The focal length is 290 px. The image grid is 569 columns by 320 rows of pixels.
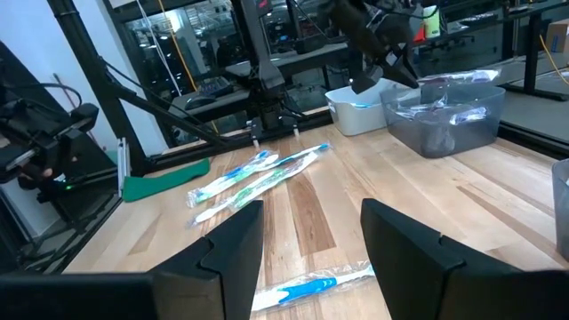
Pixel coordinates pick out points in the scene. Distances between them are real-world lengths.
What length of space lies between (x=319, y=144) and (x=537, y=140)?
0.37 m

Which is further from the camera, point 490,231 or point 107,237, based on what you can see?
point 107,237

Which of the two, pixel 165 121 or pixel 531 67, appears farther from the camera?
pixel 531 67

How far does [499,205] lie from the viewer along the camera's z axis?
0.34m

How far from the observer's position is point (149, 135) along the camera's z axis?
11.385 ft

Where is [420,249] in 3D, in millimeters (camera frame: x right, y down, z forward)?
(30, 21, 67)

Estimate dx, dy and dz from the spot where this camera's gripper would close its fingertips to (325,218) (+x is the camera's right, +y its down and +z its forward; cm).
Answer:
(3.7, 6.1, 28.7)

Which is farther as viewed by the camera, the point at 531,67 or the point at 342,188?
the point at 531,67

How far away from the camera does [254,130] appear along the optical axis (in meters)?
0.77

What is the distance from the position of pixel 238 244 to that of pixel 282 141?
2.157 feet

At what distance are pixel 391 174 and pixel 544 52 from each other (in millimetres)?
4083

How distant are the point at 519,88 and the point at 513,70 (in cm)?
63.1

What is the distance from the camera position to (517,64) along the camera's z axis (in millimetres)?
3564

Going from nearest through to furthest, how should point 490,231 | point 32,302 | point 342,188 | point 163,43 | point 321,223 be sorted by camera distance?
point 32,302, point 490,231, point 321,223, point 342,188, point 163,43

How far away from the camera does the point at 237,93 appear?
1.19m

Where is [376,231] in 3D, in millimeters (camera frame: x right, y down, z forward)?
(27, 23, 91)

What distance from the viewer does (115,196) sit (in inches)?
25.86

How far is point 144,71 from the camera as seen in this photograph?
11.292 ft

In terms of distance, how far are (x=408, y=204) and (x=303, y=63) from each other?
0.89 meters

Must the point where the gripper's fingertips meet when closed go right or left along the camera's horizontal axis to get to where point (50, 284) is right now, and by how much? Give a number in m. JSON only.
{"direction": "left", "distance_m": 0.040}

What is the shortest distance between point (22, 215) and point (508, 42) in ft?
18.76

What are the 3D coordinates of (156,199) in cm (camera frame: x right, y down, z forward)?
(-27.7, 8.1, 58.8)

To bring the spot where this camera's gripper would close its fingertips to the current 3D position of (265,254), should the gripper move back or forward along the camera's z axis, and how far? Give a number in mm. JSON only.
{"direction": "forward", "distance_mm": 248}

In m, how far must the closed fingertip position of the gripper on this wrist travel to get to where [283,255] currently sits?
0.26

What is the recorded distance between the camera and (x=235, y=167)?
641 mm

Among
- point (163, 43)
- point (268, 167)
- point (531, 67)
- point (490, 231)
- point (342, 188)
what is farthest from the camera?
point (163, 43)

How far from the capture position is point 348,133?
0.65 m
